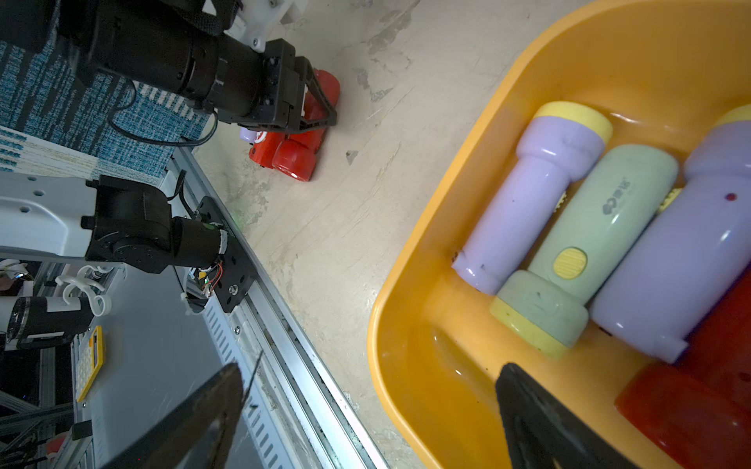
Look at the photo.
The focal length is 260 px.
Point to a pale green flashlight.
(x=601, y=227)
hand lined up w/ the yellow-orange tray seen at (x=409, y=243) to within 1.3 centimetres? Return a boolean.
False
How far is the slim lilac flashlight seen at (x=529, y=194) from the end of the gripper fingers in centimetres? Tell me briefly.
roughly 14.6 centimetres
